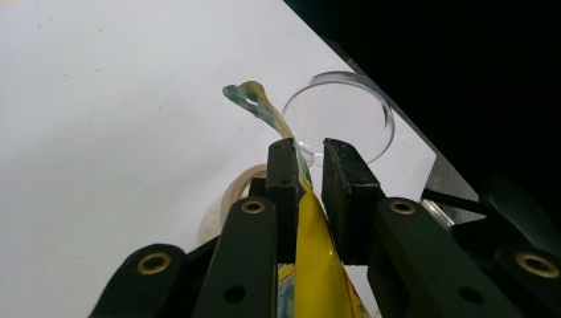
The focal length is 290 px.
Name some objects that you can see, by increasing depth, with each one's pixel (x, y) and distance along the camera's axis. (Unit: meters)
- clear plastic container: [347, 106]; 0.198 m
- beige tape roll: [237, 188]; 0.212 m

